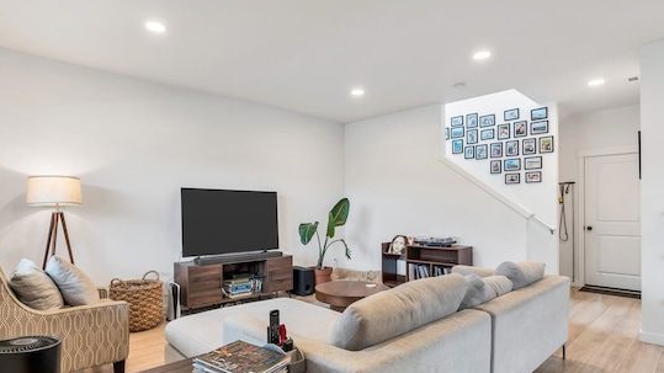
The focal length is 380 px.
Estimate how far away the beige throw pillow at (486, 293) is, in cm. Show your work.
Edges: (467, 289), (512, 290)
Real size parallel to the image plane ~ 24.4 cm
Apparent size = sqrt((512 - 467)**2 + (290 - 289)**2) = 45 px
Depth = focal length * real size / apparent size = 380 * 24.4 / 45 = 206.0 cm
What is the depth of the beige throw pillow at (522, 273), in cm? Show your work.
Edges: (494, 274), (544, 273)
Real size parallel to the image plane ~ 33.2 cm
Apparent size = sqrt((544 - 494)**2 + (274 - 273)**2) = 50 px
Depth = focal length * real size / apparent size = 380 * 33.2 / 50 = 252.3 cm
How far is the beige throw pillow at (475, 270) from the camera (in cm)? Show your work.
Edges: (451, 269), (494, 273)
Real size parallel to the image plane ~ 34.3 cm
Apparent size = sqrt((494 - 451)**2 + (273 - 269)**2) = 43 px
Depth = focal length * real size / apparent size = 380 * 34.3 / 43 = 303.1 cm
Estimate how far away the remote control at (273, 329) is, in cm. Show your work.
Edges: (274, 309), (273, 344)
Real size parallel to the image plane ~ 13.6 cm
Apparent size = sqrt((274 - 273)**2 + (344 - 309)**2) = 35 px
Depth = focal length * real size / apparent size = 380 * 13.6 / 35 = 147.7 cm
